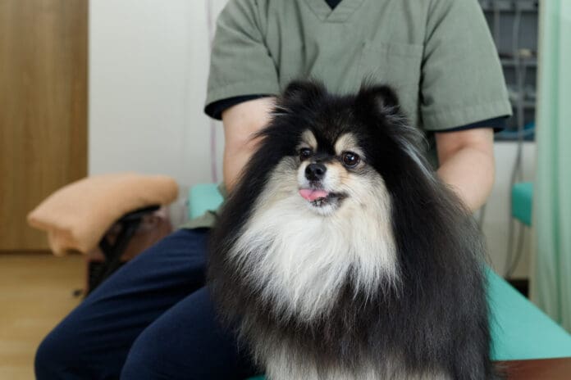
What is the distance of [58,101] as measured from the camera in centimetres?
352

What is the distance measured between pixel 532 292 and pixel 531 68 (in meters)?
1.28

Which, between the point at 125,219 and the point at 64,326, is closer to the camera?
the point at 64,326

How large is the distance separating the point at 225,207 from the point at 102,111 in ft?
7.18

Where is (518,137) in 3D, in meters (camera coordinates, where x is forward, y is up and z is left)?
(2.89, 0.24, -1.06)

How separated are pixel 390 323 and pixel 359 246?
13 cm

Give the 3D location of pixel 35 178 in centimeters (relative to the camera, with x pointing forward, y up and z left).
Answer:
(360, 6, 142)

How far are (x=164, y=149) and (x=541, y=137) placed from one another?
1.93 meters

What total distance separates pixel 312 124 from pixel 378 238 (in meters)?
0.22

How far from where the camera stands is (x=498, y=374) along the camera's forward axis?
1.14m

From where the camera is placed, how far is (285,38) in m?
1.54

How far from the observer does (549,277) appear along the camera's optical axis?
1.95 metres

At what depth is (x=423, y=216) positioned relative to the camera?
99 cm

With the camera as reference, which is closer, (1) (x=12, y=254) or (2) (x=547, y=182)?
(2) (x=547, y=182)

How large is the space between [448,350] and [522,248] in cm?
212

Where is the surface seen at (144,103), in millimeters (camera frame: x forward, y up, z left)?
(3188, 435, 707)

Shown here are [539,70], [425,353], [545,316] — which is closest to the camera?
[425,353]

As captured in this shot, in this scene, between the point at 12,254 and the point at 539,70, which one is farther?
the point at 12,254

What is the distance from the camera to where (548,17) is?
182cm

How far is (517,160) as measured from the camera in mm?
2902

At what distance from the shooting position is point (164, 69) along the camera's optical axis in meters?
3.14

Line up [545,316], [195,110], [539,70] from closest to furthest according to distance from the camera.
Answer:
1. [545,316]
2. [539,70]
3. [195,110]

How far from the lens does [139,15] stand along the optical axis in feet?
10.1
